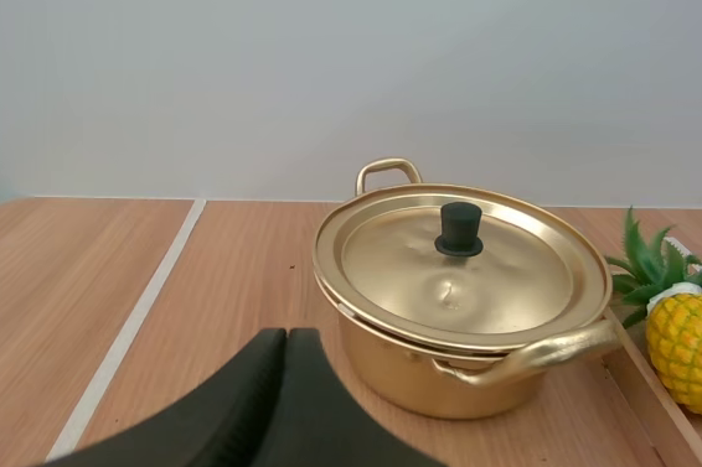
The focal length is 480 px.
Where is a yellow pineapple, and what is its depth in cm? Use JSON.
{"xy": [692, 348], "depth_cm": 24.4}
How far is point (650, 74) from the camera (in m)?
0.43
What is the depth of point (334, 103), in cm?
44.7
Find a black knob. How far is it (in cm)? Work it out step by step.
Position in the image: (459, 229)
Edge pixels: (459, 202), (459, 255)
Span in the image = 255 - 202 = 53 px
Real span ≈ 3.1 cm
Depth = focal length × real span / span in the image = 480 × 3.1 / 53 = 28.1 cm
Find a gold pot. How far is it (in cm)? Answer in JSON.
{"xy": [463, 306], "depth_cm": 24.7}
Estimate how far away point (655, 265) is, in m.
0.30
